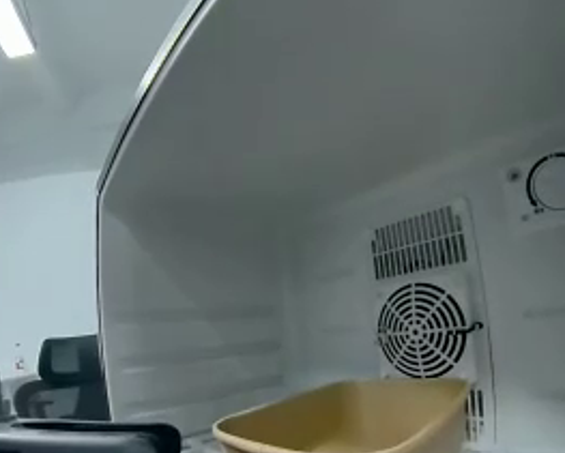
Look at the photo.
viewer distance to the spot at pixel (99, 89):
284.6 cm
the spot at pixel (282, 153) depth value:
24.7 cm
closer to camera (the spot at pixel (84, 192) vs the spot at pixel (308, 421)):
the spot at pixel (308, 421)
